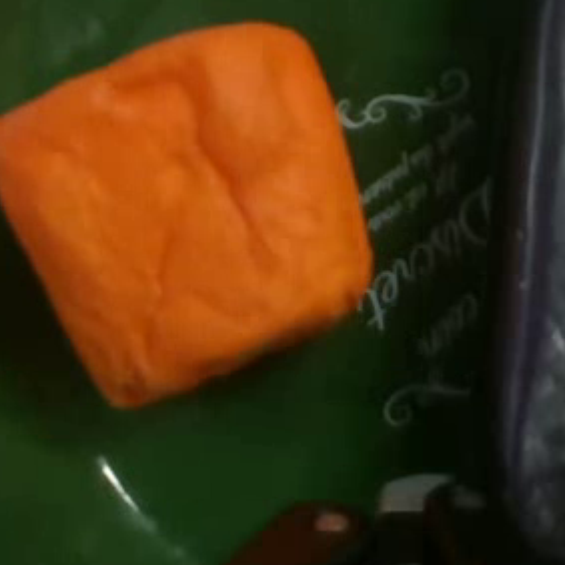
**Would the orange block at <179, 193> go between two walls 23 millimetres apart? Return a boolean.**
false

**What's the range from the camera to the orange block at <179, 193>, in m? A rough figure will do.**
~0.17 metres

